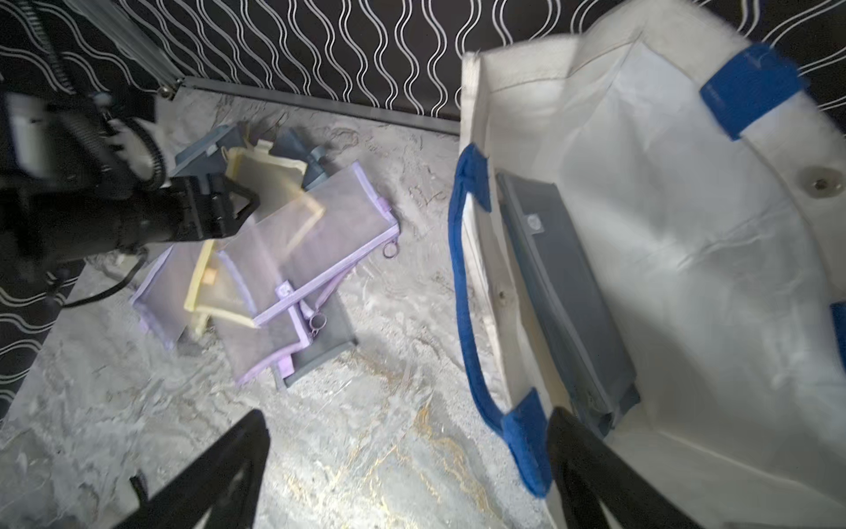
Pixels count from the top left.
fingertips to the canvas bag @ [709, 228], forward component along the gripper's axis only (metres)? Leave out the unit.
0.148

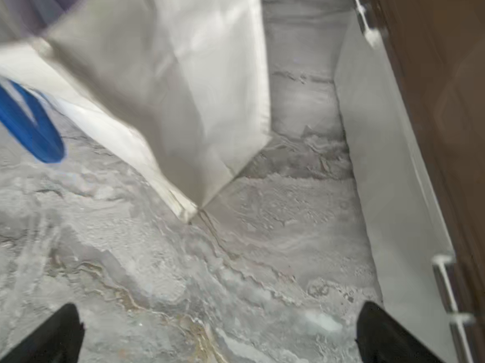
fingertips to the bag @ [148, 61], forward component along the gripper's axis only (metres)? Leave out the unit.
0.120

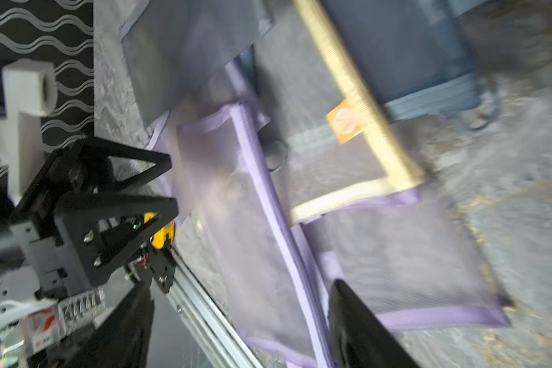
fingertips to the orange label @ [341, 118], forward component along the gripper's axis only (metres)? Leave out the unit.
0.109

